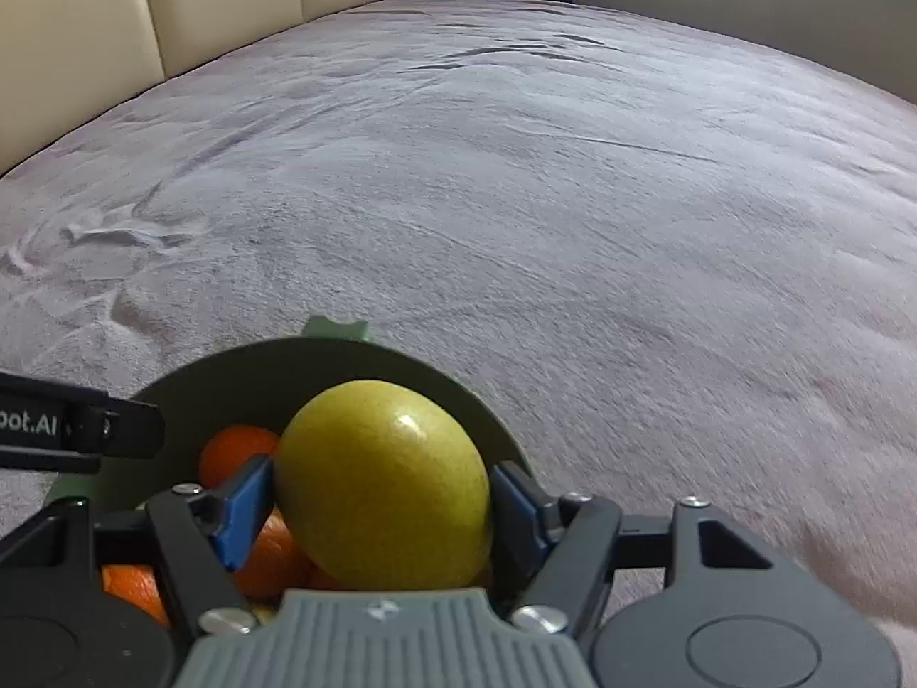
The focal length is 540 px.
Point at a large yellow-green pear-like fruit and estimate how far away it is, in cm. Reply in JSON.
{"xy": [385, 488], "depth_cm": 11.4}
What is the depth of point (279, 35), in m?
1.15
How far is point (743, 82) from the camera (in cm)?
68.0
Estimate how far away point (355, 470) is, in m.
0.12
